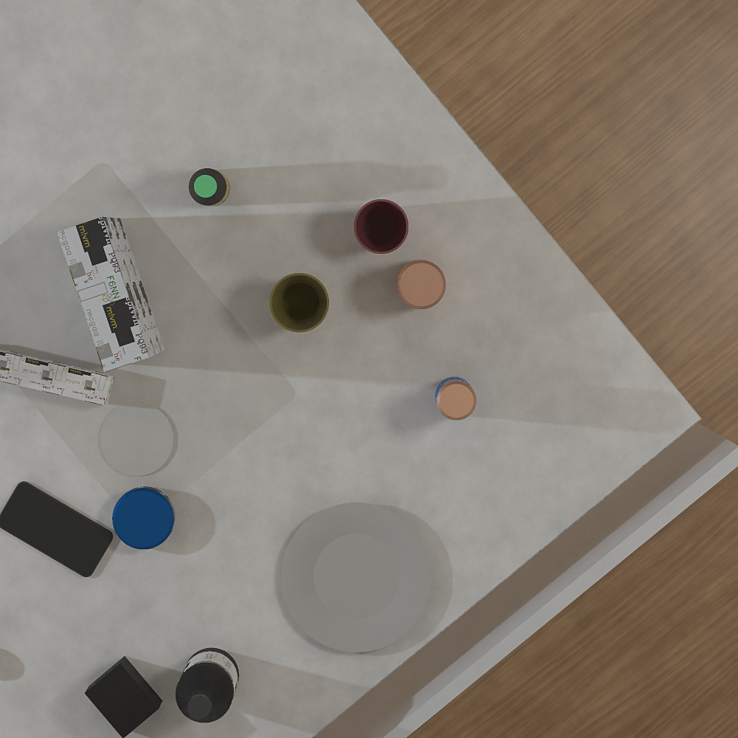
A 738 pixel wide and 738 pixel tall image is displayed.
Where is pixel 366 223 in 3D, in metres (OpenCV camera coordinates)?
(-0.004, -0.199, 4.270)

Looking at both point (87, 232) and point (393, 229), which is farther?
point (393, 229)

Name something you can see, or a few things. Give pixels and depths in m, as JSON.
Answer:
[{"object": "cup", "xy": [381, 226], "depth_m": 4.270}, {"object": "phone", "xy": [54, 529], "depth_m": 4.284}]

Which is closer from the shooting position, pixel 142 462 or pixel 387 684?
pixel 142 462

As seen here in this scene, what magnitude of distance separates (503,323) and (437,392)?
154 millimetres

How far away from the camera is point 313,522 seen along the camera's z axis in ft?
14.030

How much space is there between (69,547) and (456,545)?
21.02 inches

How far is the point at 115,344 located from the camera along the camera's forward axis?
3990 mm

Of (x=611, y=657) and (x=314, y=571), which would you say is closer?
(x=314, y=571)

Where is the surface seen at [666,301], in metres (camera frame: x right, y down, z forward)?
(0.497, -0.113, 5.183)

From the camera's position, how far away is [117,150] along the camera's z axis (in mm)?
4271

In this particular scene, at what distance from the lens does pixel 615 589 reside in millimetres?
5203

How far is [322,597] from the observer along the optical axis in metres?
4.291

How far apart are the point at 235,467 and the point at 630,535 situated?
0.555 meters

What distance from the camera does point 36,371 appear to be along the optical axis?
4238 mm

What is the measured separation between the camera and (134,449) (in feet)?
14.052

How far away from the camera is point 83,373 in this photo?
4.238m

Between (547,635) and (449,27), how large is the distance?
1.028 metres
